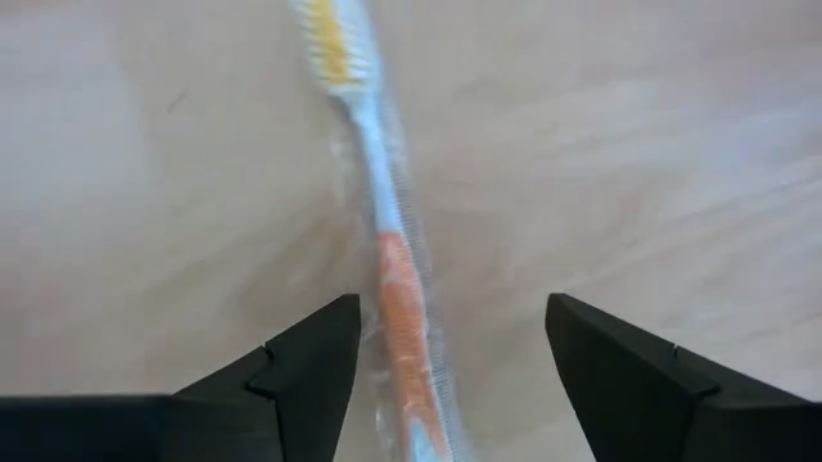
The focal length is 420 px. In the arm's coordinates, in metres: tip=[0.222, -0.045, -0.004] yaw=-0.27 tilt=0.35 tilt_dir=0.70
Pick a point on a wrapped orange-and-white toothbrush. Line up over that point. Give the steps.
Wrapped orange-and-white toothbrush: pixel (384, 220)
Spot straight below the gripper: (442, 299)
Offset right in the picture ≈ -0.017 m
Offset up in the picture ≈ 0.023 m
Picture right, in the arm's axes = (cos(yaw), sin(yaw)) = (cos(-0.27), sin(-0.27)) = (0.964, -0.267)
Picture up, in the arm's axes = (-sin(yaw), cos(yaw)) = (0.267, 0.964)
Move = offset right * picture right + offset up * picture up = -0.017 * (0.964, -0.267) + 0.023 * (0.267, 0.964) = (-0.010, 0.027) m
Goal = tip + move = (0.222, -0.045) + (-0.010, 0.027) = (0.212, -0.018) m
Distance to move = sqrt((-0.010)^2 + 0.027^2) = 0.029 m
Lined up before moving (within 0.02 m)? 0.029 >= 0.02, so no
